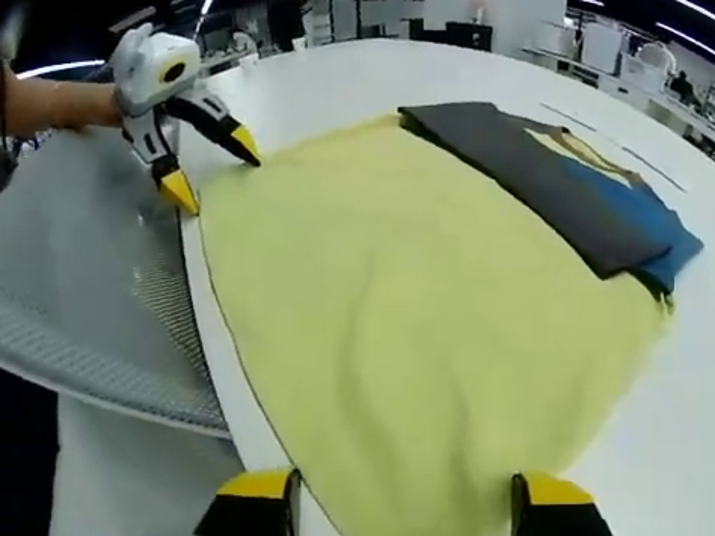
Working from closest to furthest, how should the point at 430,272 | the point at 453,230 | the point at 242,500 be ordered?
the point at 242,500 < the point at 430,272 < the point at 453,230

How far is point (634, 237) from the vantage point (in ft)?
0.59

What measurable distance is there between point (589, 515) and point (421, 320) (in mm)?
115

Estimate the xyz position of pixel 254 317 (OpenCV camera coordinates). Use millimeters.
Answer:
(-58, 26, 170)

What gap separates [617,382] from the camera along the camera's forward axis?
0.371 feet

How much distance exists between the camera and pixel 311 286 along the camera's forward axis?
0.18 metres

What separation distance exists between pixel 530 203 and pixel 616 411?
164mm

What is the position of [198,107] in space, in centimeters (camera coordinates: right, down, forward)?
(-16.3, -16.8, 26.6)

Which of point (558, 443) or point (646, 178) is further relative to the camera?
point (646, 178)

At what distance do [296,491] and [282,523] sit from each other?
0.098ft

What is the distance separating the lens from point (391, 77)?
22.40 inches

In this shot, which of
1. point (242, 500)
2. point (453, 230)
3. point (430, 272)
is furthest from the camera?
point (453, 230)

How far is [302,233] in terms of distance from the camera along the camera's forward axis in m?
0.21

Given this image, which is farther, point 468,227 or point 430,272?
point 468,227

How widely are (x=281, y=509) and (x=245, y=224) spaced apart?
20.3cm

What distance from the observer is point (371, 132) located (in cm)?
33.0

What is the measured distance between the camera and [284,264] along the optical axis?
0.19 meters

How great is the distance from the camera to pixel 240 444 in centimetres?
12.2

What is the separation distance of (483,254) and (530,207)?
2.97 inches

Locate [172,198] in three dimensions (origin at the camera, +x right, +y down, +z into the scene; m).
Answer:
(-0.165, -0.069, 0.248)

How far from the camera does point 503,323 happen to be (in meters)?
0.15

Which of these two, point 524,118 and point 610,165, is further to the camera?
point 524,118
